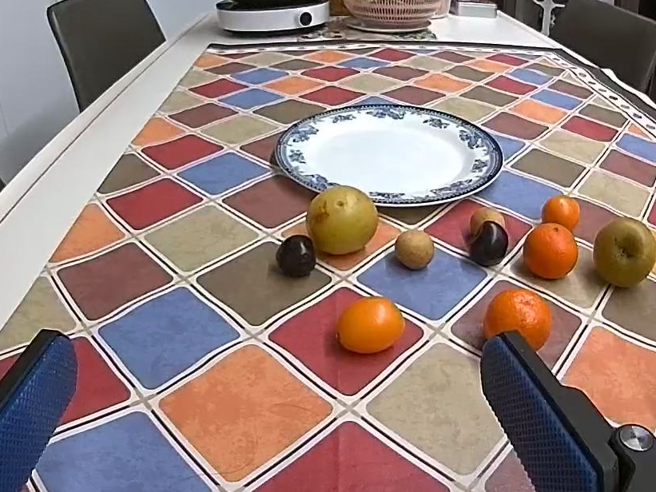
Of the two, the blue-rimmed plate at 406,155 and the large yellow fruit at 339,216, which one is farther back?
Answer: The blue-rimmed plate is farther.
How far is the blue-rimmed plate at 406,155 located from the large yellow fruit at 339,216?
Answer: About 6.9 in apart.
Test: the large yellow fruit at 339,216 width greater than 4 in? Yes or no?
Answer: no
